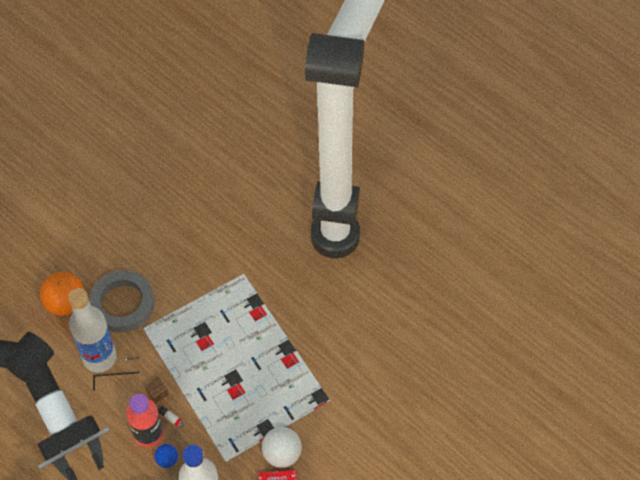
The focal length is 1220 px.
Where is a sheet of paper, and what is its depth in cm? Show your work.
Position in the image: (235, 366)
Endpoints: (185, 396), (284, 334)
Span in pixels = sqrt((284 - 185)^2 + (396 - 334)^2) = 117 px
Physical span ≈ 20.8 cm
Distance from the camera = focal length * physical span / span in pixels = 1220 * 20.8 / 117 = 216.9 cm
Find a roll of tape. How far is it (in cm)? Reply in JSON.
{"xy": [119, 281], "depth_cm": 223.0}
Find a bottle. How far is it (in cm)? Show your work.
Position in the image: (144, 421)
Endpoints: (130, 424), (158, 415)
Span in pixels = sqrt((158 - 130)^2 + (424 - 415)^2) = 29 px
Physical span ≈ 4.7 cm
Distance from the camera = focal length * physical span / span in pixels = 1220 * 4.7 / 29 = 197.7 cm
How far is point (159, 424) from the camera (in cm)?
205.5
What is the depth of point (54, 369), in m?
2.161
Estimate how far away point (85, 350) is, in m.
2.083
